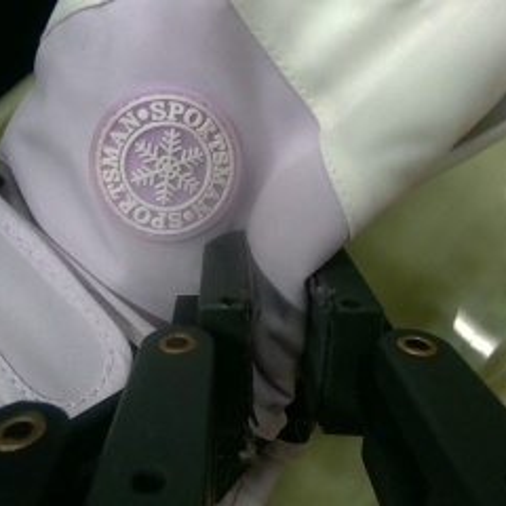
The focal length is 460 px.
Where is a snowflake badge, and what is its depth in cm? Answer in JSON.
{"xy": [165, 148], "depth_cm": 9.1}
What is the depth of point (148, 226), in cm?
9.3
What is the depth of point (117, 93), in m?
0.09
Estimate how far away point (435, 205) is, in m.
0.20
